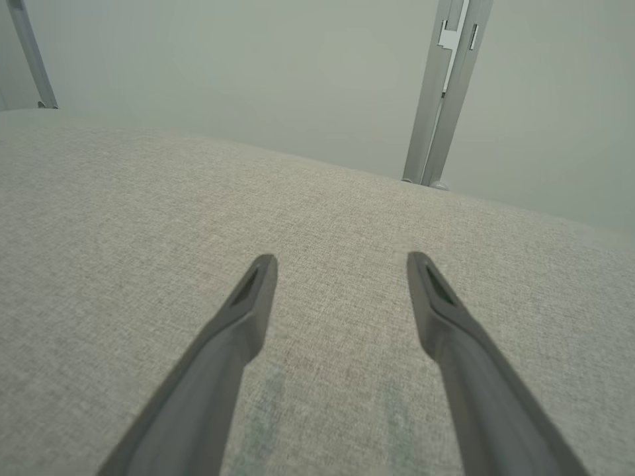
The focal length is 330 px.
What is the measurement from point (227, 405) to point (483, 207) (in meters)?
0.28

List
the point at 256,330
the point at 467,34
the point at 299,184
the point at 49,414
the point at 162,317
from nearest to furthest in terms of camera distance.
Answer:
the point at 256,330 → the point at 49,414 → the point at 162,317 → the point at 299,184 → the point at 467,34

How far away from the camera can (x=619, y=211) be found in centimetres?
51.8

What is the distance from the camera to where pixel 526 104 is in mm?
501

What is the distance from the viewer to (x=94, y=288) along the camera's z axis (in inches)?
6.72

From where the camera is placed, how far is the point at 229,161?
1.060ft

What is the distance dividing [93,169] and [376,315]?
269 mm

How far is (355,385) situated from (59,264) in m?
0.17

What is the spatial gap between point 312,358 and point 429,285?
0.07 m

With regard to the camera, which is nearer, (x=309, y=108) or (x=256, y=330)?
(x=256, y=330)

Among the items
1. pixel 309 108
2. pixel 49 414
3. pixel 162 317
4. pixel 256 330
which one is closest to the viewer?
pixel 256 330

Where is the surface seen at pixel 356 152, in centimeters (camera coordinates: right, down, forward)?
(7.7, -16.9, 64.5)

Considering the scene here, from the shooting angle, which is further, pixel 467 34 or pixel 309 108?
pixel 309 108

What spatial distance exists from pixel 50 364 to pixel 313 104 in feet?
1.93

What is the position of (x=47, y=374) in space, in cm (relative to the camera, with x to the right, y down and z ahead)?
(-11.0, 5.6, 13.4)

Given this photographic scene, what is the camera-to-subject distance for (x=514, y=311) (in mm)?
174

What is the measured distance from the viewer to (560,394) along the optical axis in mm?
136

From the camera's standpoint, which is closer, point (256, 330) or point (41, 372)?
point (256, 330)

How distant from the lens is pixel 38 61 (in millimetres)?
828

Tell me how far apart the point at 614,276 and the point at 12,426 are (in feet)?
1.08

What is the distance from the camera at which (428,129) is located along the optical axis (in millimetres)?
577

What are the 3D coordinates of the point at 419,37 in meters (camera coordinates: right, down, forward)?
(0.161, -0.319, 0.508)

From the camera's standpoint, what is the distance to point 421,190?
31.1cm
